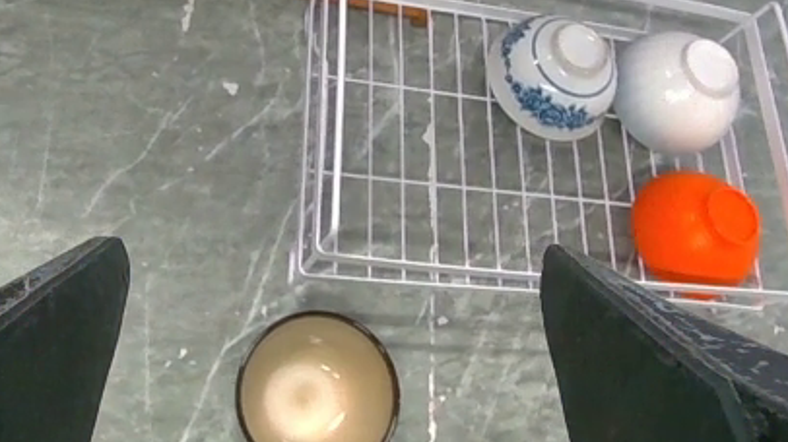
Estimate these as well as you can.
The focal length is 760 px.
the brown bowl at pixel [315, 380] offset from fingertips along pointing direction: 16 centimeters
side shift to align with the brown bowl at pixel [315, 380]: left 2 centimeters
